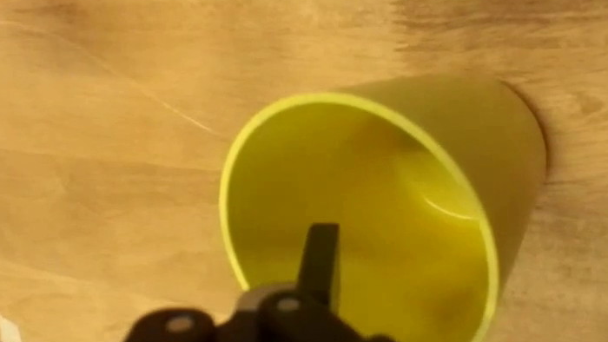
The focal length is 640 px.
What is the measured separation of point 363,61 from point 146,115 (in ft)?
0.398

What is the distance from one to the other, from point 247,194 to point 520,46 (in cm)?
9.6

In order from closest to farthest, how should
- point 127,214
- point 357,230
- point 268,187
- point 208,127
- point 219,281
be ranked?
point 268,187
point 357,230
point 208,127
point 219,281
point 127,214

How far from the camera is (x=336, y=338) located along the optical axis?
0.346 feet

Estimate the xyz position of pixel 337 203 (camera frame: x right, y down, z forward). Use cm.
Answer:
(1.1, 1.1, 21.2)

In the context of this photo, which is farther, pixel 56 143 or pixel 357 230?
pixel 56 143

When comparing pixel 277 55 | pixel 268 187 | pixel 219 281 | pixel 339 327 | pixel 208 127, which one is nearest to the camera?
pixel 339 327

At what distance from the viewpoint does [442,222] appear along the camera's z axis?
0.733 ft

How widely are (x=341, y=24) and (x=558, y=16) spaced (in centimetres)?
7.7

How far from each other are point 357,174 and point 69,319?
26.2cm

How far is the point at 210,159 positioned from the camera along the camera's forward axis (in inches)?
11.45

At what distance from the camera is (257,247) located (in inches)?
7.40

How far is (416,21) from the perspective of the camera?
0.212m

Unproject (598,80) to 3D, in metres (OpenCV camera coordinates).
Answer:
(0.089, -0.027, 0.184)

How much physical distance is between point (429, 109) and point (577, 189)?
3.20 inches

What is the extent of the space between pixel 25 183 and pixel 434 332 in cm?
29.2

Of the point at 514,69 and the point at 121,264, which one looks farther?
the point at 121,264

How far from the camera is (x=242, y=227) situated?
185 mm

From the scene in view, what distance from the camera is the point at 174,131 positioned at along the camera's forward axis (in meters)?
0.298

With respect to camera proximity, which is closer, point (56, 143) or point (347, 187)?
point (347, 187)

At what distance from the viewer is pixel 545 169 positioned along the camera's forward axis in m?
0.194

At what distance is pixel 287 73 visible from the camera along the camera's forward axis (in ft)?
0.822

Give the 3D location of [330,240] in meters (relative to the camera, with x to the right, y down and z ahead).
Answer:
(0.006, 0.016, 0.147)
